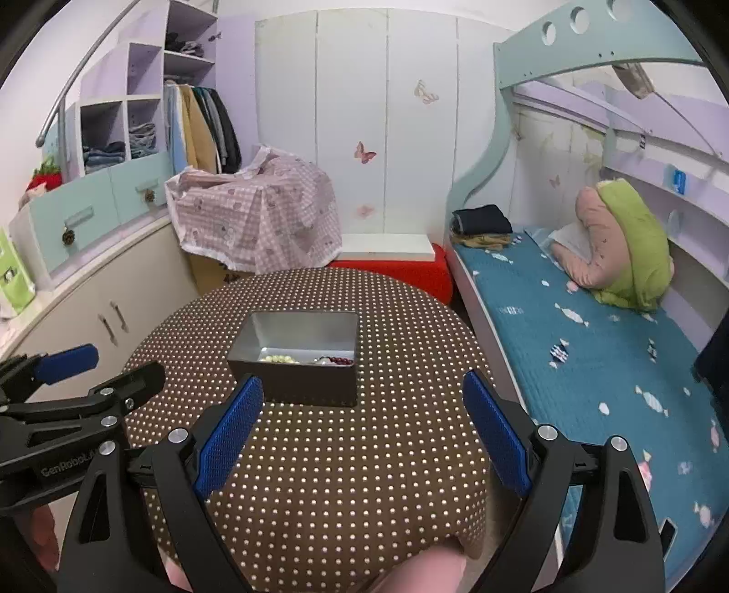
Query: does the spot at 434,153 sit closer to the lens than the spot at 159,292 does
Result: no
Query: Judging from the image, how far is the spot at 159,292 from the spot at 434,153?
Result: Around 1.57 m.
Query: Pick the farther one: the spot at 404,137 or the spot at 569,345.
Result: Farther: the spot at 404,137
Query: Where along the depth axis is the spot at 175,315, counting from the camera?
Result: I'd say 0.47 m.
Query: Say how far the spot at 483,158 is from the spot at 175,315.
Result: Straight line: 1.67 m.
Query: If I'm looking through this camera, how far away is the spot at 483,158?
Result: The spot at 483,158 sits about 1.38 m away.
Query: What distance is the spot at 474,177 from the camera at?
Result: Roughly 1.46 m.
